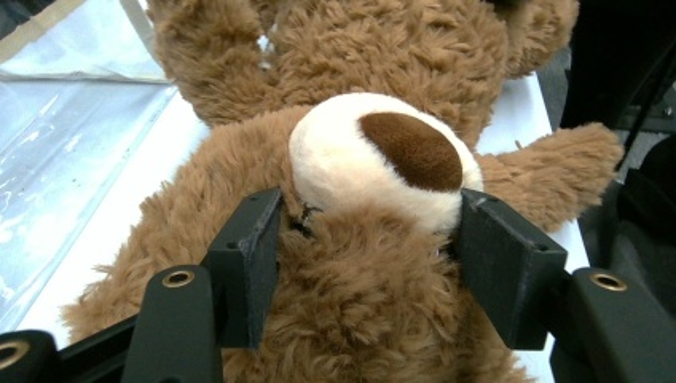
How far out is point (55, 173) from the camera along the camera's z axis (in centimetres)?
24.8

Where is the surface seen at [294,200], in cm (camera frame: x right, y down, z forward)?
(-1.2, 0.3, 9.5)

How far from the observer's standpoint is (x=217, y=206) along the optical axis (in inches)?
3.84

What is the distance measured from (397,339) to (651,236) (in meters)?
0.28

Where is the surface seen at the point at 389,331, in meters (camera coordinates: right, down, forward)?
(0.013, 0.033, 0.082)

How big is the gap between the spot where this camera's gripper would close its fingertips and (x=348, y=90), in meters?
0.09

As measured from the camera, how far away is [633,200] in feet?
0.92

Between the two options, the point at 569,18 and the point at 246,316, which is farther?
the point at 569,18

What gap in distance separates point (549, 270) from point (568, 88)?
0.47 m

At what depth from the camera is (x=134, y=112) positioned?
283 mm

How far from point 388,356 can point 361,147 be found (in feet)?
0.17

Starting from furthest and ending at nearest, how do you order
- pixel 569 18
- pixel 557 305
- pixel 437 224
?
pixel 569 18 → pixel 437 224 → pixel 557 305

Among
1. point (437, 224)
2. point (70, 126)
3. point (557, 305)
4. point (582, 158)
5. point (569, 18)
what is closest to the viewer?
point (557, 305)

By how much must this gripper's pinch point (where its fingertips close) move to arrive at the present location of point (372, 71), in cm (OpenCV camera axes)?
(0.7, -6.6, 6.0)

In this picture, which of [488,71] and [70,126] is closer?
[488,71]

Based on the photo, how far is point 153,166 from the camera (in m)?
0.25

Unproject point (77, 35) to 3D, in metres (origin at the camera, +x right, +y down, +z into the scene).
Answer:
(-0.271, -0.162, 0.358)

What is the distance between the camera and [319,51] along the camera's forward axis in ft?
0.58

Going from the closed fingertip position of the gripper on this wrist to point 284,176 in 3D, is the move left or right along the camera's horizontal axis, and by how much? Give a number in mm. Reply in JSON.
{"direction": "left", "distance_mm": 26}

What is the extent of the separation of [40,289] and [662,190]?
1.424ft

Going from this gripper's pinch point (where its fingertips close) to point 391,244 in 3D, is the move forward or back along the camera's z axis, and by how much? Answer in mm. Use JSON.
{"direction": "back", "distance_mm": 26}

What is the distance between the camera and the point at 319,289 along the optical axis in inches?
3.29

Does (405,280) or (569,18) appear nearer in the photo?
(405,280)

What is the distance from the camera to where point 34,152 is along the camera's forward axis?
26.1 cm

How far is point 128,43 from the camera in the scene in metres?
0.34

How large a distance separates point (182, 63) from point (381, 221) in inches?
6.26

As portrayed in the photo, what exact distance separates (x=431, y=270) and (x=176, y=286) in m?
0.06
